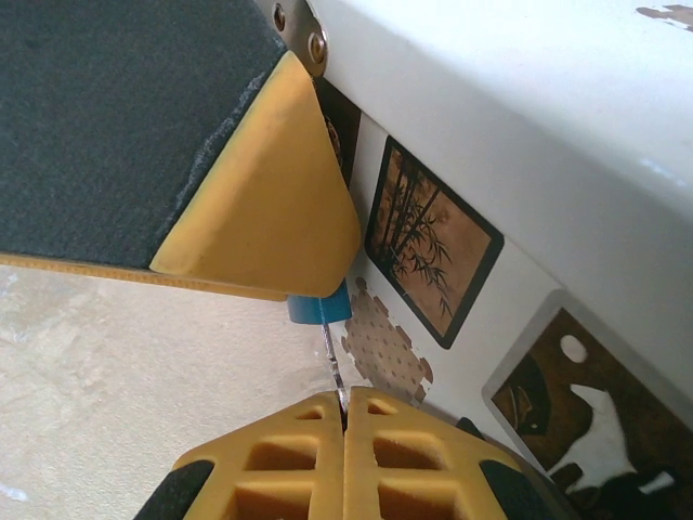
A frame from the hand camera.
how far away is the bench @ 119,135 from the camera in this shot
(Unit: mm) 52 millimeters
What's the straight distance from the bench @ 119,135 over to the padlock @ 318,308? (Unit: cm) 4.8 centimeters
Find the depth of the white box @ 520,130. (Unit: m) 0.045 meters
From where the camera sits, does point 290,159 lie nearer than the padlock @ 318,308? yep
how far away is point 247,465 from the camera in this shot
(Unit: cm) 6.5 centimeters
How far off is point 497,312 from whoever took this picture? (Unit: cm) 5.8 centimeters
